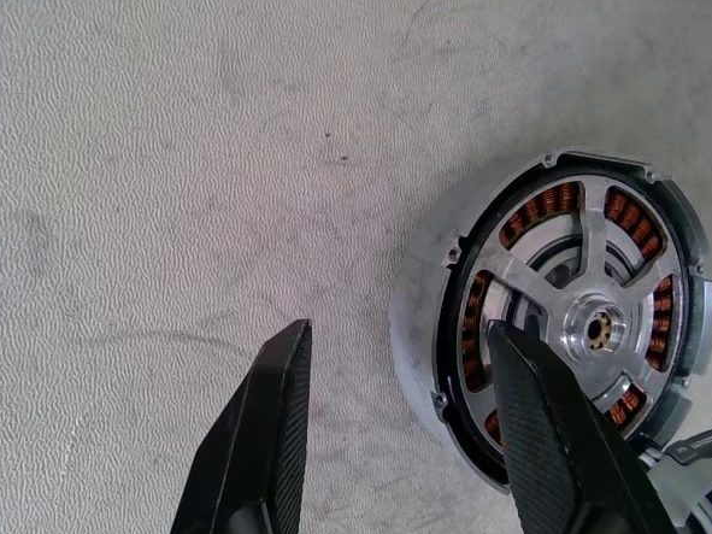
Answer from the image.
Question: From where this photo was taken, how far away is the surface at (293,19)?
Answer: approximately 127 mm

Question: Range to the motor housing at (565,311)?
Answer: approximately 127 mm

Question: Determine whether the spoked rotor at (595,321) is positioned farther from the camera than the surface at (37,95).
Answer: yes

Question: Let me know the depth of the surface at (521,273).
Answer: approximately 123 mm

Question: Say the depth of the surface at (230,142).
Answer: approximately 124 mm

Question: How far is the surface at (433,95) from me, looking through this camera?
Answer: approximately 141 mm

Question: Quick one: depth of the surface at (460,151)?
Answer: approximately 146 mm

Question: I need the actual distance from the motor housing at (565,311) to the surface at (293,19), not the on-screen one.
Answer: approximately 107 mm

